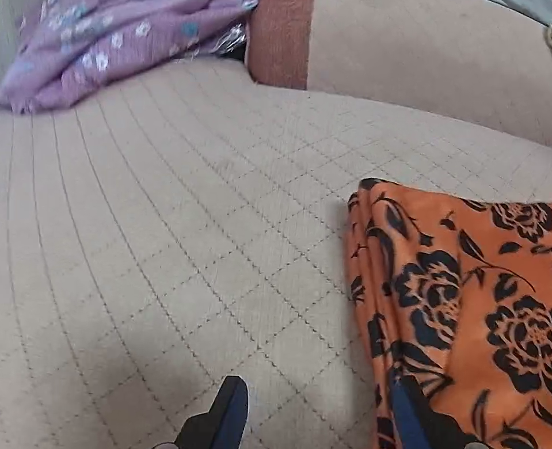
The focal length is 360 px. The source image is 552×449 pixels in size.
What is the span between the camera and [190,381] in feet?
0.68

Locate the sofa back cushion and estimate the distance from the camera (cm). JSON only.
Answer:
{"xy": [406, 35], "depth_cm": 49.6}

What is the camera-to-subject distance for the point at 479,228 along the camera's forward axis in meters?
0.27

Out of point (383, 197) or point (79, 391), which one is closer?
point (79, 391)

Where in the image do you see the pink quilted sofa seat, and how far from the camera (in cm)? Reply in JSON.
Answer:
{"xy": [117, 255], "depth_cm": 28.6}

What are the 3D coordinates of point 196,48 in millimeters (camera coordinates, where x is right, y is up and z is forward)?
(-147, 319, 573)

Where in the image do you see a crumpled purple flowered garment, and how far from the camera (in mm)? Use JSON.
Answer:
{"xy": [117, 35], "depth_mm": 480}

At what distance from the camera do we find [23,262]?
28.1 centimetres

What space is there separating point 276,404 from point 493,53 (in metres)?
0.62

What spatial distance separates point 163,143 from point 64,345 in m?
0.27

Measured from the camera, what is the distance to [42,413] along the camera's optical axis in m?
0.18

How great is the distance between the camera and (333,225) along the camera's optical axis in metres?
0.32

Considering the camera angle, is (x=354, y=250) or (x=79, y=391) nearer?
(x=79, y=391)

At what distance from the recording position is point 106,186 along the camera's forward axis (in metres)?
0.36

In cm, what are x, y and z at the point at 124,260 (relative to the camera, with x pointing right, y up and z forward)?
(-12.8, -2.6, 28.1)

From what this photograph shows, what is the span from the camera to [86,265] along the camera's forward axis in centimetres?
27.8

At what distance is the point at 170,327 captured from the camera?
0.23 meters

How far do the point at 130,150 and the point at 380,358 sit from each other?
36.5 centimetres

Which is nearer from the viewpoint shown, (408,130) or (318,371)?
(318,371)
